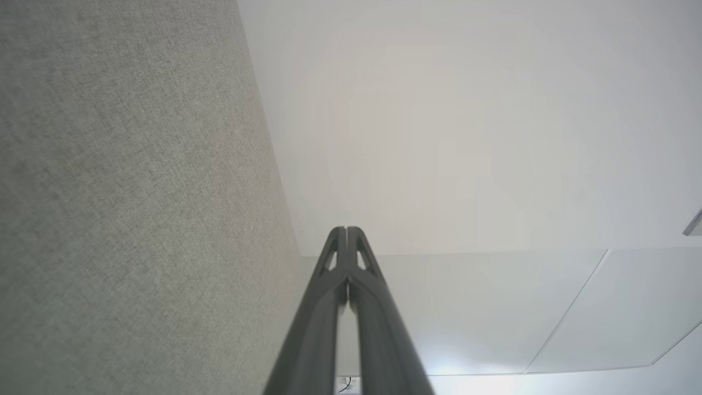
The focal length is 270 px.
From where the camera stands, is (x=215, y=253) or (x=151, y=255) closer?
(x=151, y=255)

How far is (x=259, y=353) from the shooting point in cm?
30.2

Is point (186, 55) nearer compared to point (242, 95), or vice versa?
point (186, 55)

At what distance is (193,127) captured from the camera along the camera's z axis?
206 millimetres

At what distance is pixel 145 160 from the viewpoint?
160 millimetres

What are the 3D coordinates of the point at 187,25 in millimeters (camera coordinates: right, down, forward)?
(-128, -128, 205)

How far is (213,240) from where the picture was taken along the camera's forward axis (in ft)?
0.735

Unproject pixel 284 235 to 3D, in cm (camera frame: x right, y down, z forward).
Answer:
(-10.4, 7.4, 42.2)

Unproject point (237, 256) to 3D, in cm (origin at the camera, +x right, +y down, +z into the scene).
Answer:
(-11.1, 6.7, 26.3)

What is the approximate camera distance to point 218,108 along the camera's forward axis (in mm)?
243

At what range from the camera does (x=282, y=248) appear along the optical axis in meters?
0.402

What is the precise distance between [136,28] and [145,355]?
0.199m

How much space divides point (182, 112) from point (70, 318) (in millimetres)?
140

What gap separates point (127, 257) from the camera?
14.6 cm

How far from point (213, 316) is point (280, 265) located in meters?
0.166

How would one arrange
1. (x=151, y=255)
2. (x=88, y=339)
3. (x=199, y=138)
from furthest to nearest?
1. (x=199, y=138)
2. (x=151, y=255)
3. (x=88, y=339)

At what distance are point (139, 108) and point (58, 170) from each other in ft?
0.195

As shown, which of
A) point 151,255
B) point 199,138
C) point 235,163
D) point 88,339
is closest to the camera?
point 88,339

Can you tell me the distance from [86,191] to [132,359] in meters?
0.099

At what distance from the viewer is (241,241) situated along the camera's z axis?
0.271 meters

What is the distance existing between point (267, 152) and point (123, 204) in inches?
9.23

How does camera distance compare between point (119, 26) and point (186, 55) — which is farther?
point (186, 55)

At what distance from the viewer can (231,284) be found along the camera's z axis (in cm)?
25.0
